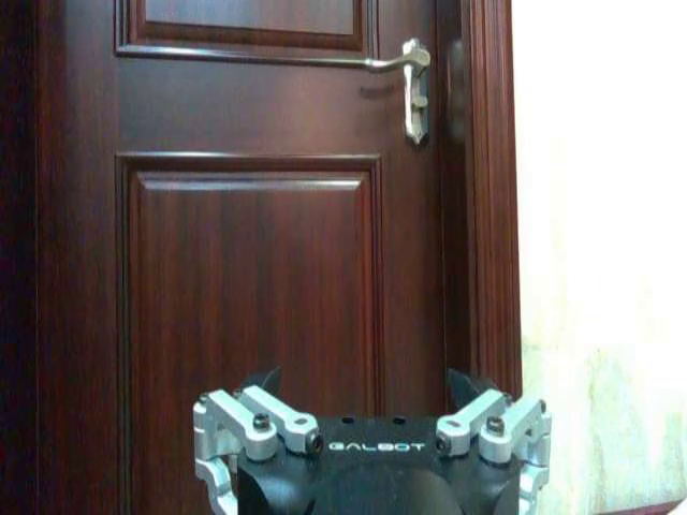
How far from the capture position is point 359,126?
634mm

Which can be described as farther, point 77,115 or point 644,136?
point 644,136

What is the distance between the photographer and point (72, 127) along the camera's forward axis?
0.55 m

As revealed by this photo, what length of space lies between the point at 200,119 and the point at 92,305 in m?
0.28

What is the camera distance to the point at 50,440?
0.54 m

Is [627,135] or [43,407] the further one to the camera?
[627,135]

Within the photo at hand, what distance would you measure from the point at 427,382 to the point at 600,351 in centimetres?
28.3

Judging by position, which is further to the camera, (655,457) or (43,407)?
(655,457)

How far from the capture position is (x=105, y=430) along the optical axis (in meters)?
0.55

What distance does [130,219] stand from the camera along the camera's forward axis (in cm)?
56.7

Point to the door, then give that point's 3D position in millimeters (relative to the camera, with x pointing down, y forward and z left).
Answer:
(257,267), at (14, 600, 164)

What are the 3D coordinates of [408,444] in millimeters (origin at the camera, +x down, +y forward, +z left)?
(53, 132, -21)

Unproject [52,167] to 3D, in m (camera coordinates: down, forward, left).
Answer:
(-0.105, 0.547, 0.476)

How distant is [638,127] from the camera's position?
0.60m

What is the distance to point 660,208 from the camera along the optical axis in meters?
0.60

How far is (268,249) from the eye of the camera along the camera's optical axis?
0.60m

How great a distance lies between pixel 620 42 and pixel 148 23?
0.80 meters

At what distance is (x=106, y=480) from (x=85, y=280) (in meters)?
0.24
